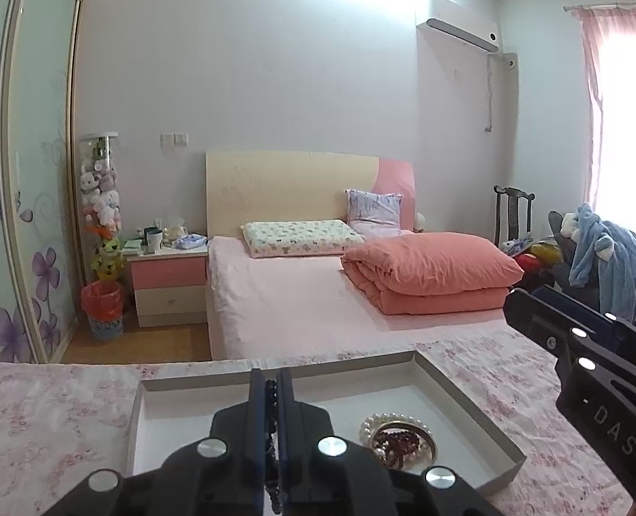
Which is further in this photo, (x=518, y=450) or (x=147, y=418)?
(x=147, y=418)

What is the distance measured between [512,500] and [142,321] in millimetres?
2051

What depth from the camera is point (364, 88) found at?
7.532 feet

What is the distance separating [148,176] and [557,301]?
224.3cm

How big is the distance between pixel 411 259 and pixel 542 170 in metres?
2.084

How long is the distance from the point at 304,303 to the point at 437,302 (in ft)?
1.717

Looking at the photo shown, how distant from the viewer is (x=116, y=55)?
168.6 cm

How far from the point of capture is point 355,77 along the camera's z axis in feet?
7.382

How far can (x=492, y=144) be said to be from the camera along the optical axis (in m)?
2.793

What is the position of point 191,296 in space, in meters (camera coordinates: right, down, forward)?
(-0.724, 0.219, 1.915)

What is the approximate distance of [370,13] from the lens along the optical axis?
7.039 feet

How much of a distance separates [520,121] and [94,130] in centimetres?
338.2

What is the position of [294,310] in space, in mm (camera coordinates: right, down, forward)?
(-87, 194, 1285)

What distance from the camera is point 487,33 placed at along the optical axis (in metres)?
2.345

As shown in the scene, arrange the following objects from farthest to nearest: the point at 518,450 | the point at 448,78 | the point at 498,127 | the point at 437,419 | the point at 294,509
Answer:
the point at 498,127 > the point at 448,78 > the point at 437,419 > the point at 518,450 > the point at 294,509

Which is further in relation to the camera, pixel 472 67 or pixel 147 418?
pixel 472 67

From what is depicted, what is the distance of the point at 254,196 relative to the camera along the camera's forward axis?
2.174 meters

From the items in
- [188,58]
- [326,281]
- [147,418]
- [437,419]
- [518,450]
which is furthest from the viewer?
[188,58]

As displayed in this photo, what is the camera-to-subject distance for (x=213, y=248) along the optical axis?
1.945 m

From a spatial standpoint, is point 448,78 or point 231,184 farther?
point 448,78

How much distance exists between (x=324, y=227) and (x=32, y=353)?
1.777 metres

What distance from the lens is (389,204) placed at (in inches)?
93.77

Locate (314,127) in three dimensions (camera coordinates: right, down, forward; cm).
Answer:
(-0.2, -88.4, 225.7)
